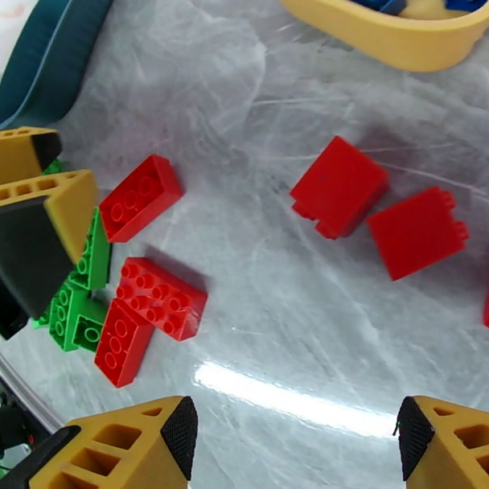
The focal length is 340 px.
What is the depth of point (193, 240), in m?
0.22
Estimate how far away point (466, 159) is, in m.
0.17
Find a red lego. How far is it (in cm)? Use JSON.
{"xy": [342, 186], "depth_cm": 15.8}
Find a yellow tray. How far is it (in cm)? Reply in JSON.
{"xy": [411, 44], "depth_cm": 13.4}
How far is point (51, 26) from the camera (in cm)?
30.3
